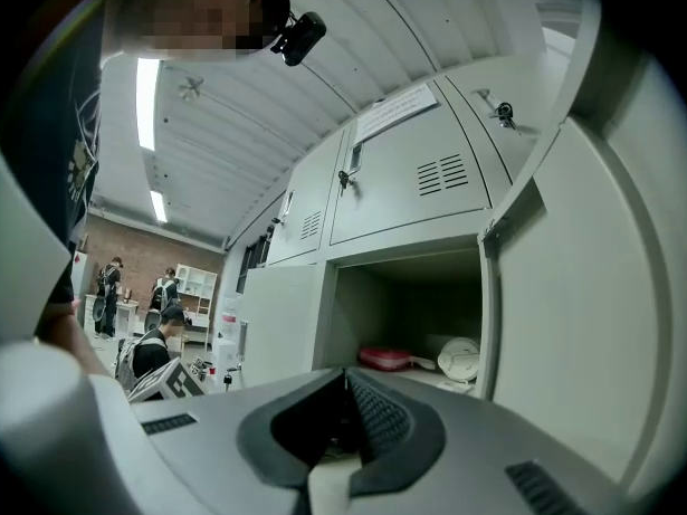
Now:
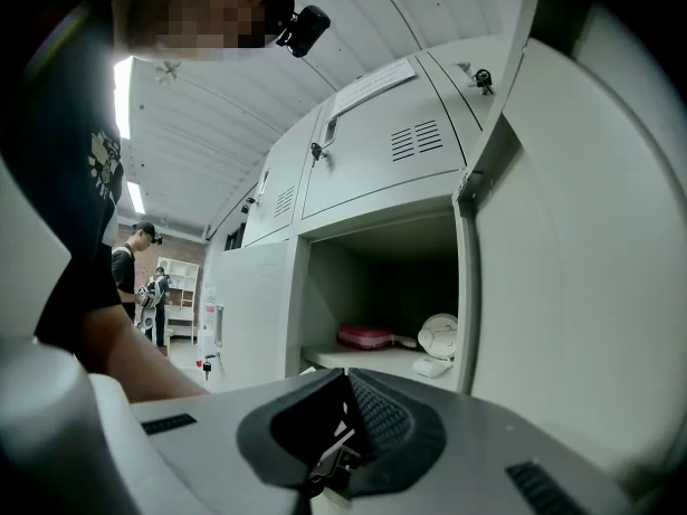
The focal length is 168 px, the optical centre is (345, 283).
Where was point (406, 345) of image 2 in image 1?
[425, 367]
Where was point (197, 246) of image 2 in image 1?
[216, 256]
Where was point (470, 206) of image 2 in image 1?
[494, 244]
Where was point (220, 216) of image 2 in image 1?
[240, 228]
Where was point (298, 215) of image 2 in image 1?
[326, 240]
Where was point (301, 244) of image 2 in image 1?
[328, 269]
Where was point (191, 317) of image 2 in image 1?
[206, 324]
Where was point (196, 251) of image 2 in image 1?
[214, 261]
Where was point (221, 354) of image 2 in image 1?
[243, 368]
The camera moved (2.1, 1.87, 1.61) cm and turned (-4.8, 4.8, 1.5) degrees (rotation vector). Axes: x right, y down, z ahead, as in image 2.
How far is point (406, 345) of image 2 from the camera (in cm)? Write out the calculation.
In image 1: (425, 367)
Lens distortion: too large to triangulate
Estimated depth ≈ 39.1 cm
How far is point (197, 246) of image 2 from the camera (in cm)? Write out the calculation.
In image 1: (216, 256)
Lens distortion: too large to triangulate
Estimated depth ≈ 351.7 cm
